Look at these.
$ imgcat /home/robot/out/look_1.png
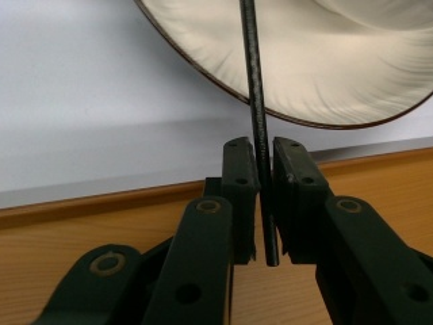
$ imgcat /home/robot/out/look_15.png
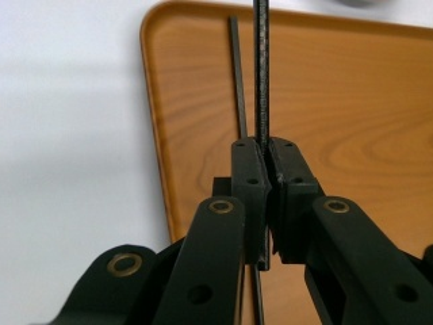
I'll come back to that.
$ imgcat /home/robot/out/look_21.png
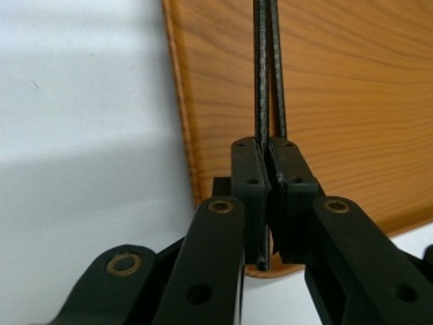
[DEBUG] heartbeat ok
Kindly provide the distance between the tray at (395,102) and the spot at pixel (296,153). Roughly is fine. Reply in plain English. The distance of the tray at (395,102) from the spot at pixel (296,153) is about 124 mm.
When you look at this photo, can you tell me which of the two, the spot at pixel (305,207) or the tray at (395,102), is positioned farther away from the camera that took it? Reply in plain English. In terms of distance to the camera, between the spot at pixel (305,207) and the tray at (395,102) the larger belongs to the tray at (395,102).
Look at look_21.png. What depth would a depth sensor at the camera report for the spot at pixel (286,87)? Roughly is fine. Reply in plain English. The distance from the camera to the spot at pixel (286,87) is 147 mm.
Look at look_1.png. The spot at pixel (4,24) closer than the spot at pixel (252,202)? no
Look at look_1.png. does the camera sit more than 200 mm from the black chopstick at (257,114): no
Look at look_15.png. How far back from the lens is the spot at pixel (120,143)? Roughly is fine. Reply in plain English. By my estimate, the spot at pixel (120,143) is 183 mm from the camera.
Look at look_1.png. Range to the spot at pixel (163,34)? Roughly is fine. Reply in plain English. Measured from the camera, the spot at pixel (163,34) is 101 mm away.
